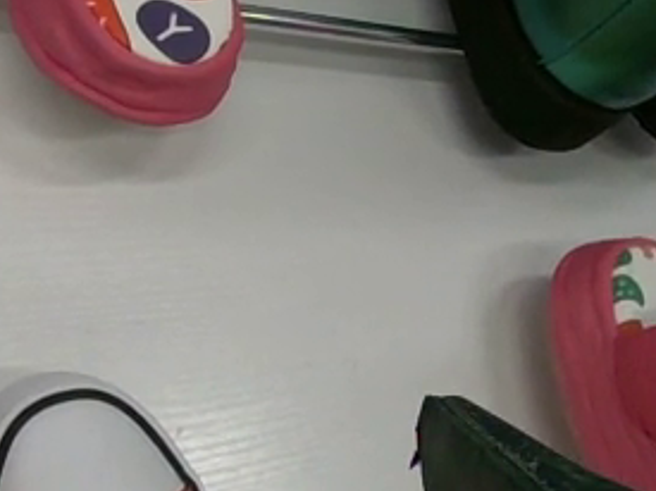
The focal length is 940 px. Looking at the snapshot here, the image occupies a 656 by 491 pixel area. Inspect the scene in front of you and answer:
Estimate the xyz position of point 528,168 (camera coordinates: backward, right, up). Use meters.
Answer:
(-0.500, 0.101, 0.039)

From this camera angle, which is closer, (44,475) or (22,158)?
(44,475)

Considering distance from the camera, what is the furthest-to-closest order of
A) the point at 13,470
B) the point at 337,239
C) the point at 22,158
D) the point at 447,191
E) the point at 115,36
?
the point at 447,191 > the point at 337,239 > the point at 22,158 > the point at 115,36 > the point at 13,470

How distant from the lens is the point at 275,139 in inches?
16.59

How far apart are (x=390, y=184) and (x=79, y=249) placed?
15.8 centimetres

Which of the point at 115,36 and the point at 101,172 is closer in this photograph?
the point at 115,36

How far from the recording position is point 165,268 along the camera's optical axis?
0.37m

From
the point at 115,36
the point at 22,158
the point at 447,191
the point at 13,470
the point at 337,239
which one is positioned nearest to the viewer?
the point at 13,470

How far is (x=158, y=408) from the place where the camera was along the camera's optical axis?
342 mm

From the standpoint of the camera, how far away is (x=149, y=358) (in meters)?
0.35

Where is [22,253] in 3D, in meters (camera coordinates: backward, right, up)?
(-0.337, -0.114, -0.003)

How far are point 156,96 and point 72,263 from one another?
73 millimetres

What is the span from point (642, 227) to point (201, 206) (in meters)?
0.26

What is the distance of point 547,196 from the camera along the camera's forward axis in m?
0.50

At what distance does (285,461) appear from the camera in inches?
14.21

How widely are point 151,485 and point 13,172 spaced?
0.448 feet

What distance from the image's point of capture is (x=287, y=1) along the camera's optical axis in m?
0.46

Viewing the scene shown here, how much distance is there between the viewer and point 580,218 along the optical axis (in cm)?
50.6

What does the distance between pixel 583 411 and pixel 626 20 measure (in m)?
0.16

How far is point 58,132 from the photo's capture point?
0.36m

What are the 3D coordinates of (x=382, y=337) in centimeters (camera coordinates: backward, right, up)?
(-40.9, 2.3, -4.0)

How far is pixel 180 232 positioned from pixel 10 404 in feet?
0.33

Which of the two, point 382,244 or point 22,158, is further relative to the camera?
point 382,244
